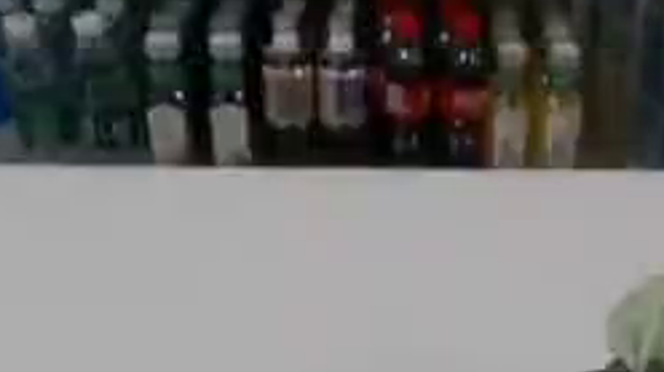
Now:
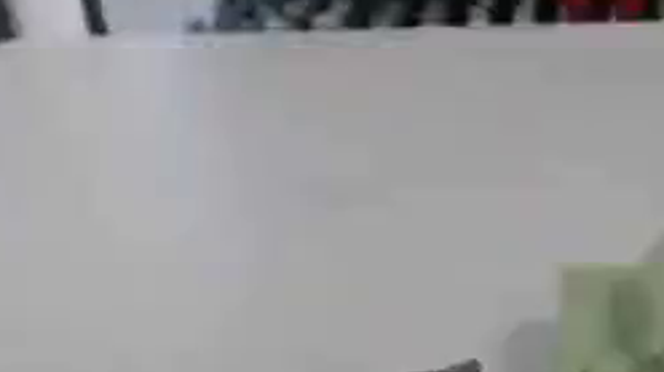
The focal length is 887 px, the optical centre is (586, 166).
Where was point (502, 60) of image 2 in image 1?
[368, 243]
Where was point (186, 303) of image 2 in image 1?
out of view
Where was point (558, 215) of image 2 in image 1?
out of view
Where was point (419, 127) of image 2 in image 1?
out of view
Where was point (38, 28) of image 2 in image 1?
out of view
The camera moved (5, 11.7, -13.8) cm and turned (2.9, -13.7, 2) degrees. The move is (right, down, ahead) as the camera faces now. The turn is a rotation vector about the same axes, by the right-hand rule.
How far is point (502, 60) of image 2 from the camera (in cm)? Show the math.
Match in image 1: (368, 243)
Lens distortion: small
Without the rotation = (368, 243) rotated by (-2.9, 13.7, -2) degrees = (587, 290)
Shift in y = 290 - 60 = 230 px
Pixels from centre = 290 - 166 = 124 px
Depth = (focal length * move down - pixels from centre * move ahead) / shift = (887 * 11.7 - 124 * (-13.8)) / 230 = (10377.9 - (-1711.2)) / 230 = 12089.1 / 230 = 52.6 cm
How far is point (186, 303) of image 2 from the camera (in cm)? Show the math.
Match in image 1: out of view, so can't triangulate
Estimated depth ~ 30.8 cm
